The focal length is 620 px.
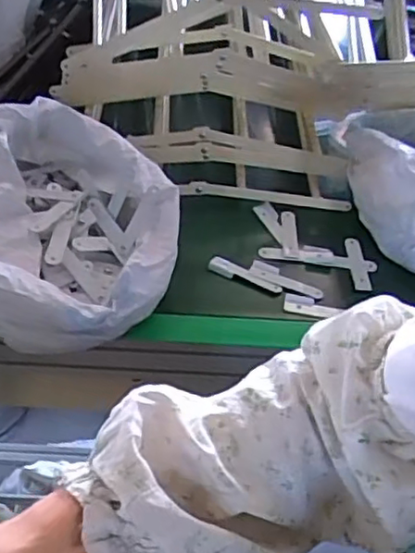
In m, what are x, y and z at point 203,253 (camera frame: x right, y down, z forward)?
(-0.008, -0.040, 1.124)

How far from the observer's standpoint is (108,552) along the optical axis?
318 mm

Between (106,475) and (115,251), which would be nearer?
(106,475)

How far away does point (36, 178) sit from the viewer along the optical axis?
818 millimetres

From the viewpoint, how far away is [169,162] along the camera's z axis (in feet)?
3.040

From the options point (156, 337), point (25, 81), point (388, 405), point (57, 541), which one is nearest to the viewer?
point (57, 541)

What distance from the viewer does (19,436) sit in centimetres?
152.2

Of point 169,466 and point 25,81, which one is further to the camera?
point 25,81

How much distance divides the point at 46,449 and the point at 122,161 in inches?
33.35

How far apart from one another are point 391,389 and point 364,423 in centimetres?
2.5

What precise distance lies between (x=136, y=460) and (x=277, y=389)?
108mm

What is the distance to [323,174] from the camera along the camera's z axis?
3.091 feet

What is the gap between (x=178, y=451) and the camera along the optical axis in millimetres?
344

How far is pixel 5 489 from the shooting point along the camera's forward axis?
1323 millimetres

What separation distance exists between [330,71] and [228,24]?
15.6cm

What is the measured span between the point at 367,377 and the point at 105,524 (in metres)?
0.166

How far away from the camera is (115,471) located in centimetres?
32.2

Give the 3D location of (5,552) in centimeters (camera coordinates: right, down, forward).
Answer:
(-9.8, 13.3, 29.1)

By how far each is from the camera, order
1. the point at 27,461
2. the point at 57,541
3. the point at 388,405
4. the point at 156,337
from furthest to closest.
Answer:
1. the point at 27,461
2. the point at 156,337
3. the point at 388,405
4. the point at 57,541

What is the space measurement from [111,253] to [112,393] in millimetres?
221

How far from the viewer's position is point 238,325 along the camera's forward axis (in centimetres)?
74.3

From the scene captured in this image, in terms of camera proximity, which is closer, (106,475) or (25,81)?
(106,475)

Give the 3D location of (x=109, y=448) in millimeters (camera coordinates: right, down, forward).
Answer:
(-53, 94, 331)
